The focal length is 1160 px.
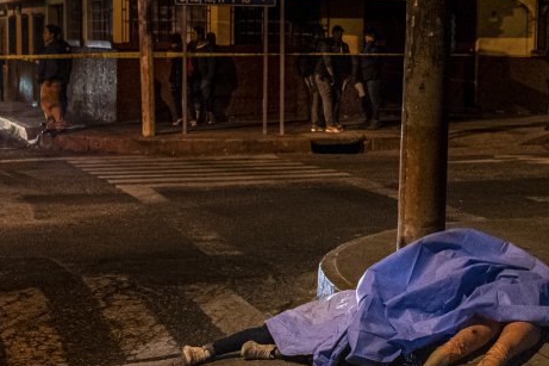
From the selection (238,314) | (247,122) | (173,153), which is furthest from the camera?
(247,122)

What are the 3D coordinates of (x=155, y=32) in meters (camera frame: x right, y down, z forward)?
(-2.45, -3.09, 23.91)

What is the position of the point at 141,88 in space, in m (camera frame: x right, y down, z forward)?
(-2.55, -1.80, 22.16)

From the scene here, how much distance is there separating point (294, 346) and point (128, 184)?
8008 mm

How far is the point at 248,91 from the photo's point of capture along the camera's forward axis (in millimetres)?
23808

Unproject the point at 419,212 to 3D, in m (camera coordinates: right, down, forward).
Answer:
(0.98, 0.20, 7.79)

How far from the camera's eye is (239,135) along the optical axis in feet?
65.5

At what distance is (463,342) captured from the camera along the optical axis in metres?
5.99

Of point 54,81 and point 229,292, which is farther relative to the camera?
point 54,81

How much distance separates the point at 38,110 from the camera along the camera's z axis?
2781 cm

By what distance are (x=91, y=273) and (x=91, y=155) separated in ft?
32.1

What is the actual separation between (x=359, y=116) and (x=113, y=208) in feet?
41.2

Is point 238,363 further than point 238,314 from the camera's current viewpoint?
No

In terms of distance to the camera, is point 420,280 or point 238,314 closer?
point 420,280

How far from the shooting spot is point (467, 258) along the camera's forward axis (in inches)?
252

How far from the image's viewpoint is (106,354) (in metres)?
6.80

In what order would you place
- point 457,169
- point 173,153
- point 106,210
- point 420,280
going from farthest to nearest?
point 173,153
point 457,169
point 106,210
point 420,280

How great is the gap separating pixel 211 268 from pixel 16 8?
30.4 m

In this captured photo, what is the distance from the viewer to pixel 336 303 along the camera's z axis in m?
6.68

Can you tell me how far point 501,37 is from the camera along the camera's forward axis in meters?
25.3

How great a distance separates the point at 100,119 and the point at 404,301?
18634mm

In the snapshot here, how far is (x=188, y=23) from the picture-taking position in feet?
77.9

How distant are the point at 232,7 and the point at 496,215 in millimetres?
13188
